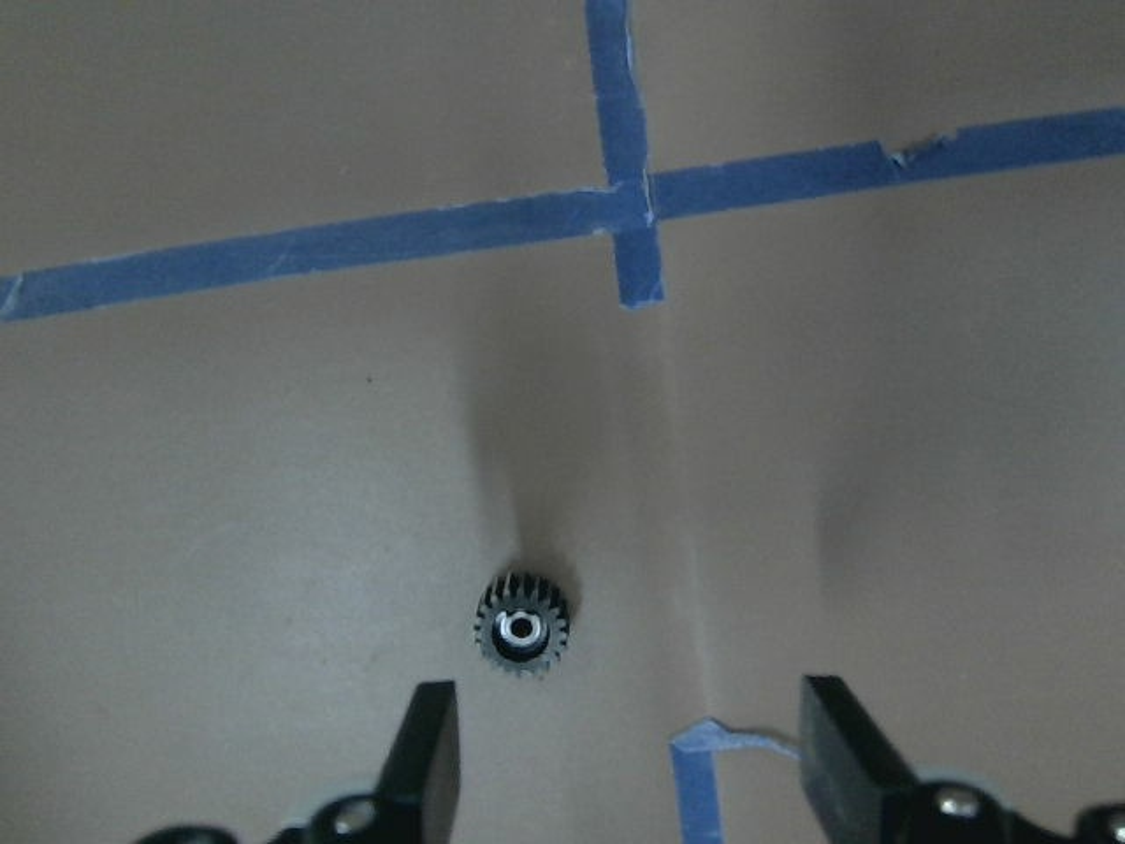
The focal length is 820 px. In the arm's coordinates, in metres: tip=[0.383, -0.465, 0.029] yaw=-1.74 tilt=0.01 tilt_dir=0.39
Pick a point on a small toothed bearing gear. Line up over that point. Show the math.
Small toothed bearing gear: pixel (521, 625)
Going straight down, the gripper lands at: (617, 650)
Offset right in the image ≈ -0.022 m
Offset up in the image ≈ 0.009 m
Image right, in the arm's axes = (cos(yaw), sin(yaw)) = (cos(-1.74), sin(-1.74)) = (-0.168, -0.986)
Image up, in the arm's axes = (-sin(yaw), cos(yaw)) = (0.986, -0.168)
Move = offset right × image right + offset up × image up = -0.022 × (-0.168, -0.986) + 0.009 × (0.986, -0.168) = (0.013, 0.020) m
New position = tip + move = (0.383, -0.465) + (0.013, 0.020) = (0.396, -0.445) m
Distance to move = √(0.013² + 0.020²) = 0.024 m
Lined up before moving (within 0.02 m)? 0.024 ≥ 0.02, so no
